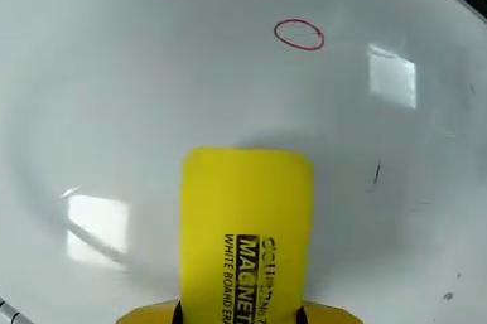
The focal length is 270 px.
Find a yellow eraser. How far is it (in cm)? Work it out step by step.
Pixel: (246, 203)
Edge pixels: (180, 269), (304, 273)
Size in pixels = sqrt((304 - 180)^2 + (273 - 269)^2) = 124 px
Physical size: about 4.7 cm
Distance from the camera = focal length * physical size / size in pixels = 270 * 4.7 / 124 = 10.2 cm
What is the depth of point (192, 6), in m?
0.150
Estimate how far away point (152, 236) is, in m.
0.151
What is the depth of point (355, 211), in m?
0.160
